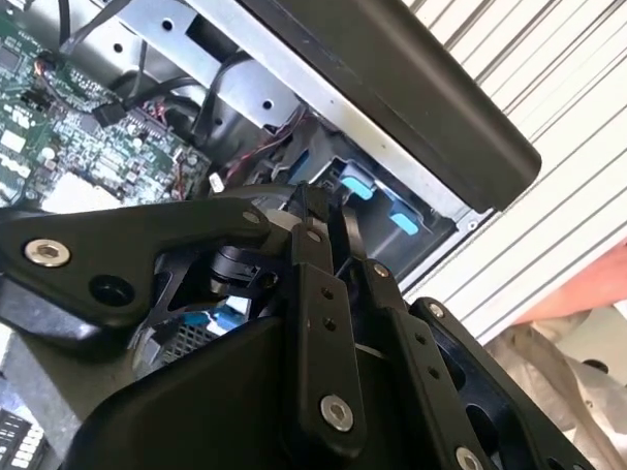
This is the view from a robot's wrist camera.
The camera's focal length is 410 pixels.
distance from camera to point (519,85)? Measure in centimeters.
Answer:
33.1cm.
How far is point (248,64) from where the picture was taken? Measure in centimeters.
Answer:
21.0cm.
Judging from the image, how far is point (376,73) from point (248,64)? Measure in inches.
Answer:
3.4in.
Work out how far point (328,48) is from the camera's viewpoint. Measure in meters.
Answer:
0.144m.
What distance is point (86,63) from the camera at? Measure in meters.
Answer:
0.280m.
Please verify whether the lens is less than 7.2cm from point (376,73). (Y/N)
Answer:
N.
